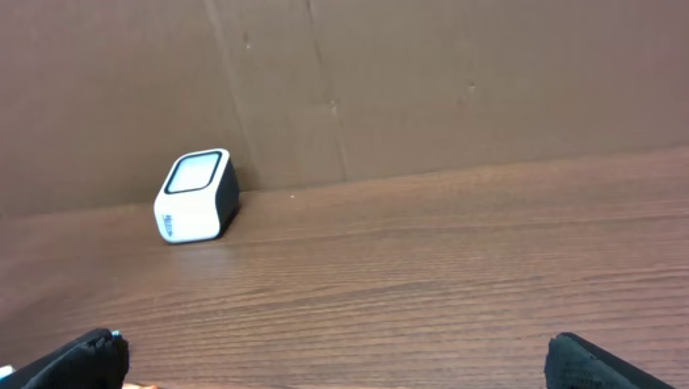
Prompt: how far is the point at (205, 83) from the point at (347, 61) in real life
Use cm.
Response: Straight line: 22.0 centimetres.

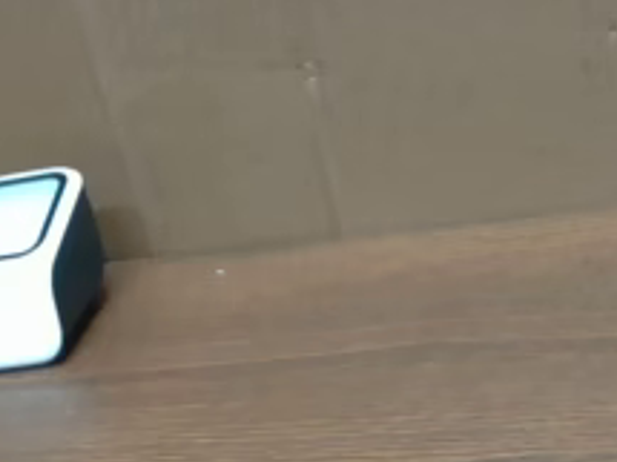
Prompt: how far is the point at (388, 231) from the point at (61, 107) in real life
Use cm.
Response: Straight line: 24.8 centimetres.

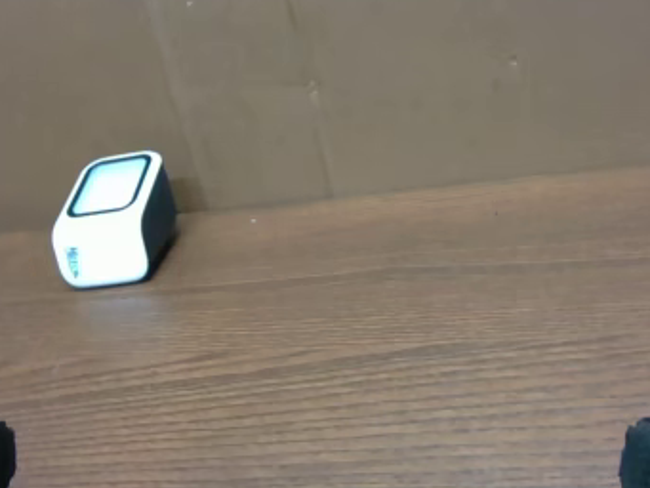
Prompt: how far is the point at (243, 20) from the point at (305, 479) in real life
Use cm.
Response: Straight line: 43.1 centimetres.

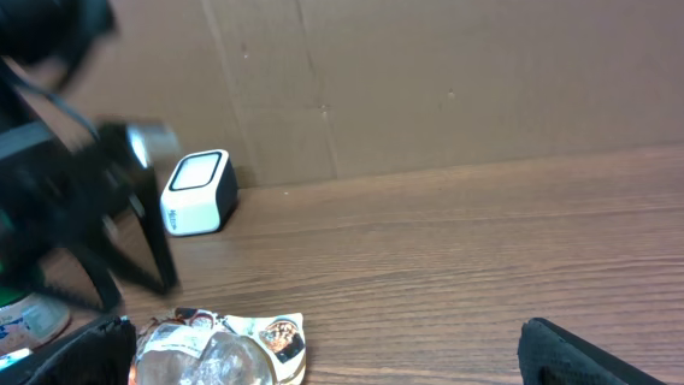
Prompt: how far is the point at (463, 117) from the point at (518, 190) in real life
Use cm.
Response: Straight line: 13.9 centimetres.

